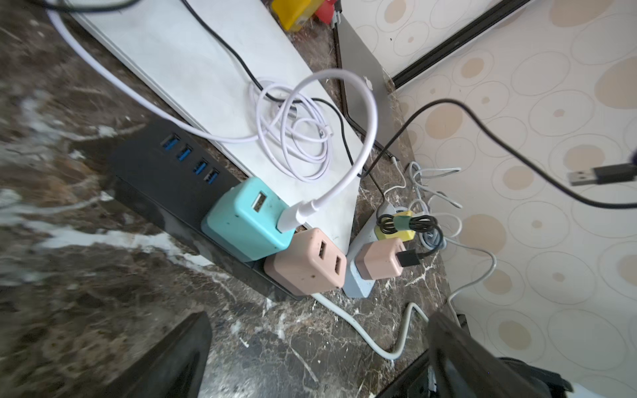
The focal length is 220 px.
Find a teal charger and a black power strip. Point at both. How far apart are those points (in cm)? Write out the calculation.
Teal charger: at (242, 219), depth ≈ 11.7 cm
Black power strip: at (171, 181), depth ≈ 13.8 cm
Gap in the image plane ≈ 5.4 cm
Depth gap = 13.8 − 11.7 = 2.1 cm
Distance = √(gap in the image plane² + depth gap²) = √(5.4² + 2.1²) = 5.8 cm
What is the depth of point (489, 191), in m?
0.60
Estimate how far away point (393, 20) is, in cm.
63.4
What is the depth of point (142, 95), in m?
0.17
